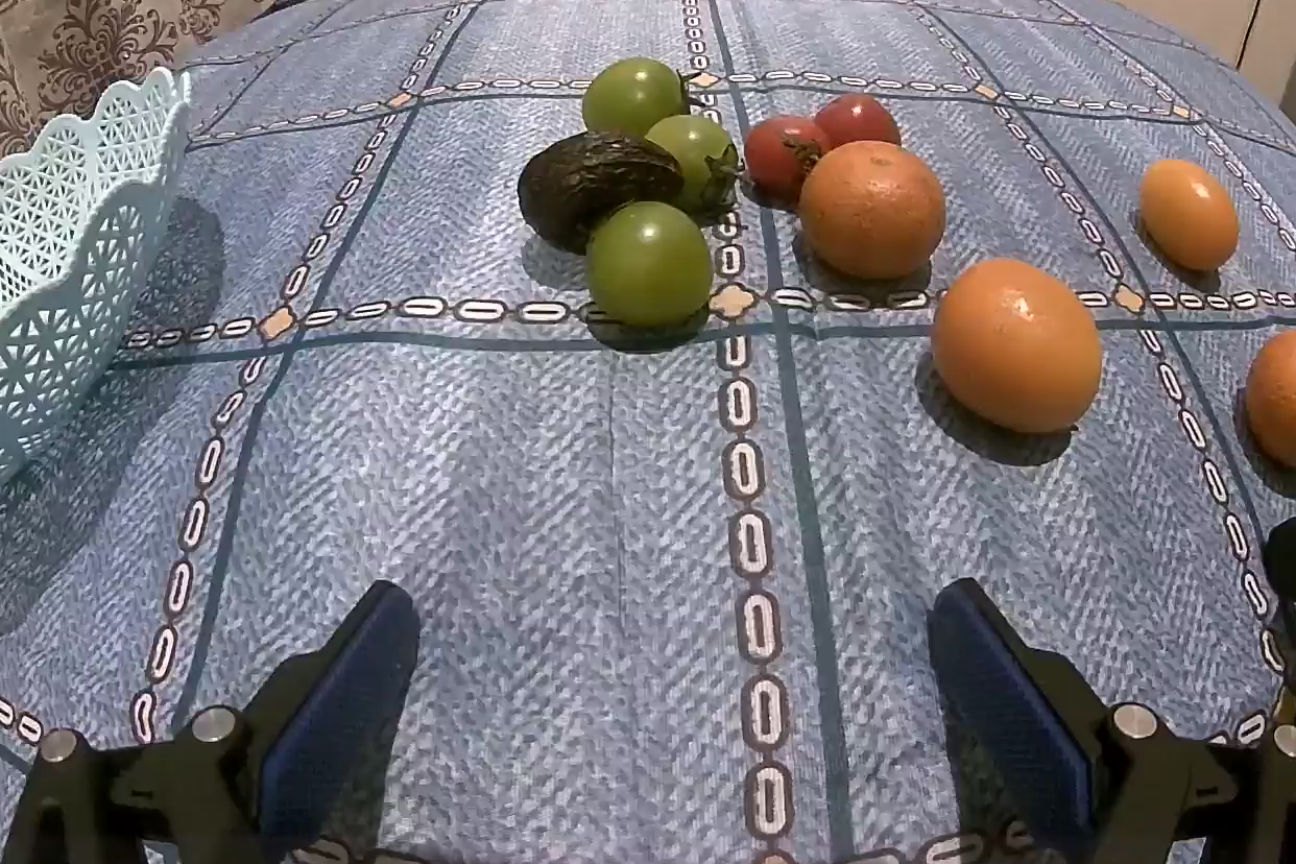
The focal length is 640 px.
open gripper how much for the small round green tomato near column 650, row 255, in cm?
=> 2.8 centimetres
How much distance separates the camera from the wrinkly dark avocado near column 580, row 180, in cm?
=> 14.5 centimetres
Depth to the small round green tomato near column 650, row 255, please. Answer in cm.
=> 14.0 centimetres
